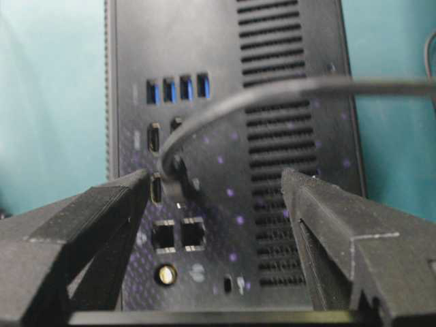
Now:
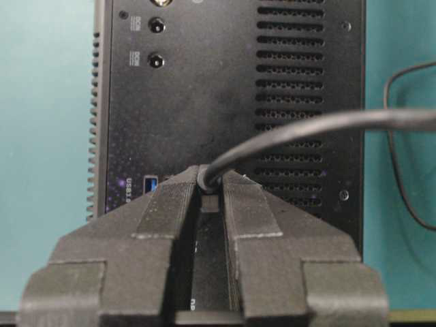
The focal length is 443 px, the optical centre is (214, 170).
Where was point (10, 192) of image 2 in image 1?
hidden
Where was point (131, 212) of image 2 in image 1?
on the gripper
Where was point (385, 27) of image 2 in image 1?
out of view
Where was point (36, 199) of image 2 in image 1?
hidden
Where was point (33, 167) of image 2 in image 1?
[106, 171]
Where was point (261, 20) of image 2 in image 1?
out of view
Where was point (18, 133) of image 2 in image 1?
[93, 144]
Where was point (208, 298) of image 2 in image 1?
[211, 185]
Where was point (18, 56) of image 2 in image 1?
[90, 82]
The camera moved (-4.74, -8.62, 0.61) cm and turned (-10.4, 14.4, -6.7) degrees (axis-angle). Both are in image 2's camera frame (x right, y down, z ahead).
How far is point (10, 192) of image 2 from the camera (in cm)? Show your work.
Match in image 1: hidden, so can't triangulate
Estimated depth ≈ 36.3 cm
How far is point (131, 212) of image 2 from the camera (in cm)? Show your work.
Match in image 1: it moves with the camera, so can't triangulate
Estimated depth ≈ 10.7 cm
